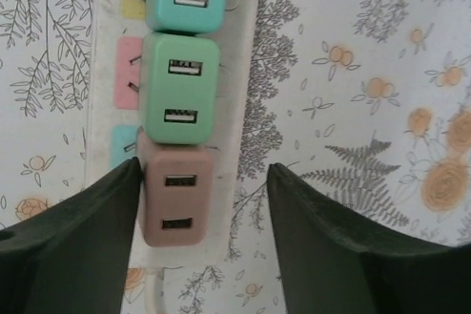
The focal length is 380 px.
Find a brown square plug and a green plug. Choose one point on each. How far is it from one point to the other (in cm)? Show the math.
Brown square plug: at (177, 199), depth ≈ 14.4 cm
Green plug: at (178, 88), depth ≈ 13.7 cm
Offset across the image ≈ 4.2 cm
Depth offset = 14.4 − 13.7 = 0.7 cm
Straight-line distance = √(offset across the image² + depth offset²) = √(4.2² + 0.7²) = 4.3 cm
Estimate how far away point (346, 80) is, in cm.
23.7
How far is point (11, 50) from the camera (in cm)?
19.0
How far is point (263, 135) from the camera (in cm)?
23.1
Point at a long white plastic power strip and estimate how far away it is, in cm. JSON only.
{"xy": [248, 36], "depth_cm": 18.6}
